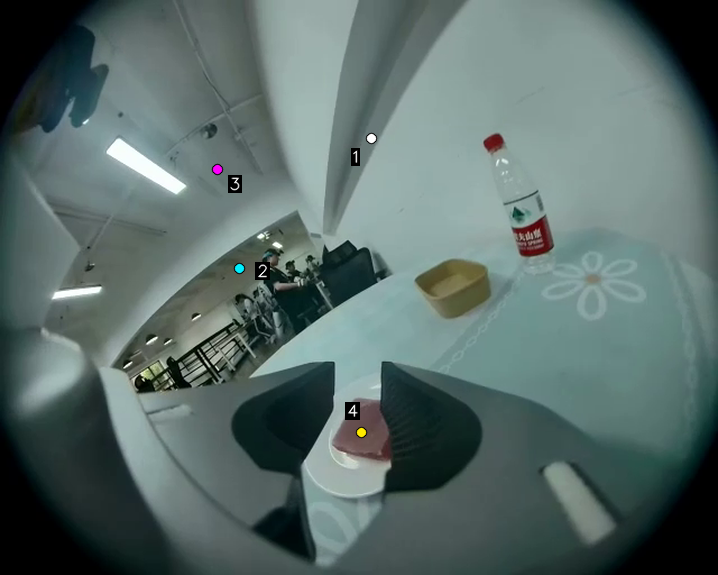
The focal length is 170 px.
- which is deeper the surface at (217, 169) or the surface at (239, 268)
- The surface at (239, 268)
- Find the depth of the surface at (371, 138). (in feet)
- 2 ft
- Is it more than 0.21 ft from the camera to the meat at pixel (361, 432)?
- Yes
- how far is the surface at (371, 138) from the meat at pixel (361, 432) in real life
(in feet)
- 3 ft
